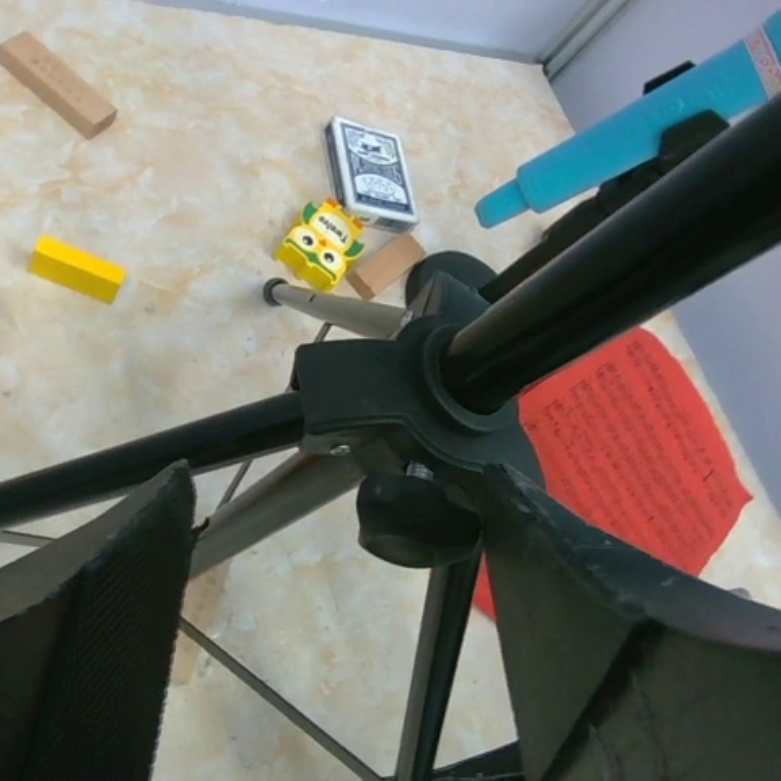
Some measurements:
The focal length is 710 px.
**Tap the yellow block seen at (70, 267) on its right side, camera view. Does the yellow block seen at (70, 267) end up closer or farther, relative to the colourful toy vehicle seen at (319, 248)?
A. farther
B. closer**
A.

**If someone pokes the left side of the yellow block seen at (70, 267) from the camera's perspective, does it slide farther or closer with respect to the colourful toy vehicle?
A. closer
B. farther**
A.

